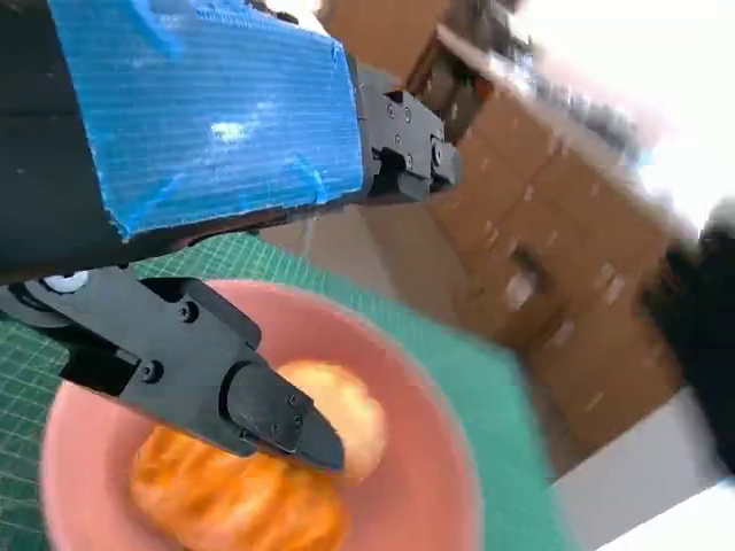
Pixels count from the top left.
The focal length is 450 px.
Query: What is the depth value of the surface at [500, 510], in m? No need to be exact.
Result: approx. 0.36 m
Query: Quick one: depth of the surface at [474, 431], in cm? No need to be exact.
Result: approx. 42 cm
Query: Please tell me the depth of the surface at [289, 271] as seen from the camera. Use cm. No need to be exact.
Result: approx. 46 cm
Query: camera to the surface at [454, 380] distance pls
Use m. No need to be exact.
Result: approx. 0.46 m
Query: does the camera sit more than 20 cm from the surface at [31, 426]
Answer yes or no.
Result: yes
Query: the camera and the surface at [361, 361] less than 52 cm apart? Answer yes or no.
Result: yes
